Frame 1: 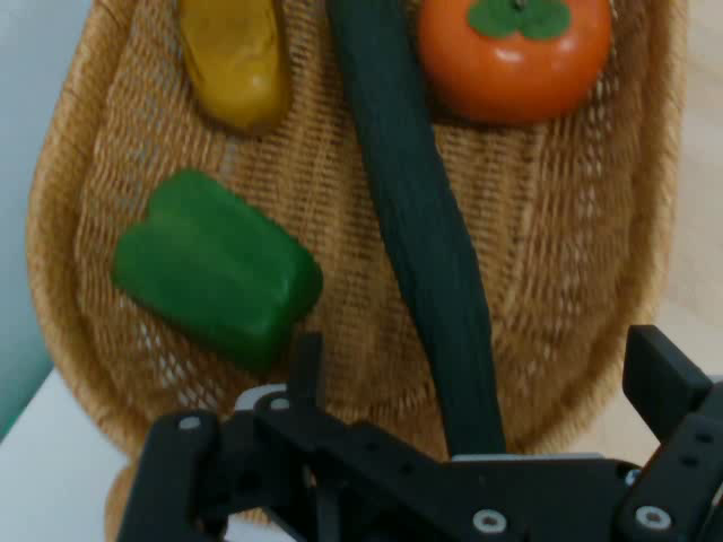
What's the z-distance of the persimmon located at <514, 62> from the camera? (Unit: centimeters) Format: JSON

{"value_cm": 29.6}

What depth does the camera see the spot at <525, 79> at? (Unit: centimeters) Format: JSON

{"value_cm": 29.8}

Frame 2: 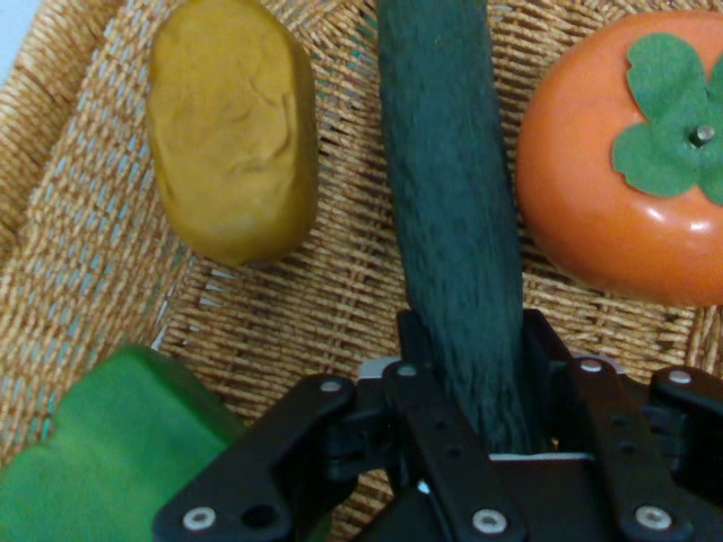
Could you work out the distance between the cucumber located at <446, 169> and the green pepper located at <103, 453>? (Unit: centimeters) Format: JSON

{"value_cm": 11.5}

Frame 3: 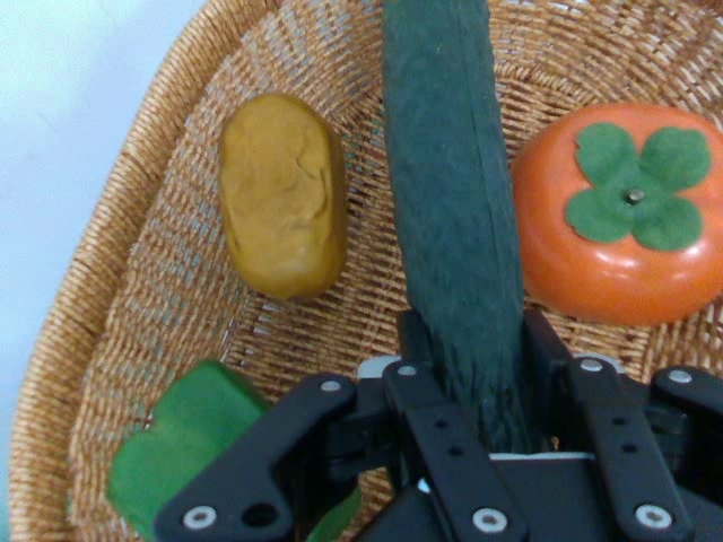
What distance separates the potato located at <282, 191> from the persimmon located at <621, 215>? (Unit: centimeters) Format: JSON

{"value_cm": 12.6}

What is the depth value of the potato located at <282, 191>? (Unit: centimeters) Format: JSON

{"value_cm": 27.1}

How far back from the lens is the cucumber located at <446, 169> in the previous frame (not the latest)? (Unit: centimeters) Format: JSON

{"value_cm": 18.3}

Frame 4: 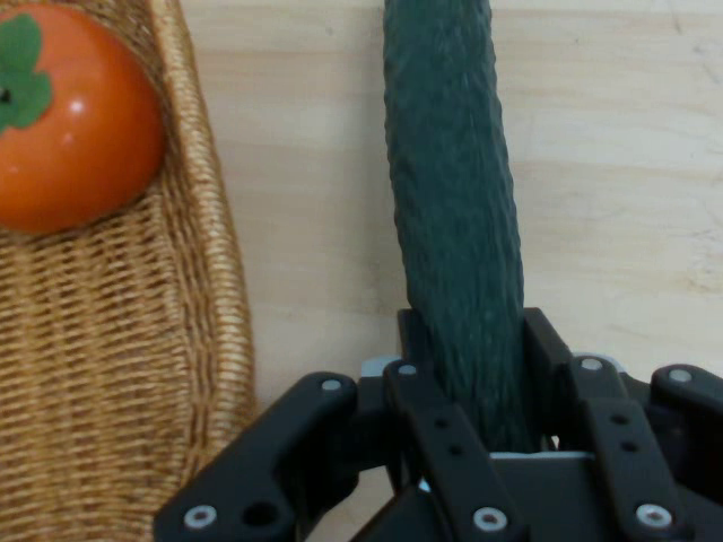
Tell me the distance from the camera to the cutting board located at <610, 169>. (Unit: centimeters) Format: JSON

{"value_cm": 27.5}

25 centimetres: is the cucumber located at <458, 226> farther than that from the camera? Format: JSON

{"value": false}

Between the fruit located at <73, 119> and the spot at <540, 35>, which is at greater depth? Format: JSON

{"value": "spot at <540, 35>"}

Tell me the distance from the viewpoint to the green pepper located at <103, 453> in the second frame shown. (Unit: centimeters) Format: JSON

{"value_cm": 17.6}

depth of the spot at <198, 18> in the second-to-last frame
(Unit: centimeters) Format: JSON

{"value_cm": 28.4}

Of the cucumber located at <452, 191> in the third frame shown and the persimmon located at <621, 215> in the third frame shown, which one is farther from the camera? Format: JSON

{"value": "persimmon"}

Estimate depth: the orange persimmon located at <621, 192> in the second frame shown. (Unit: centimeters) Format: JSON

{"value_cm": 17.6}

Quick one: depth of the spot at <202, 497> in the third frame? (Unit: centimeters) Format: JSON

{"value_cm": 10.0}

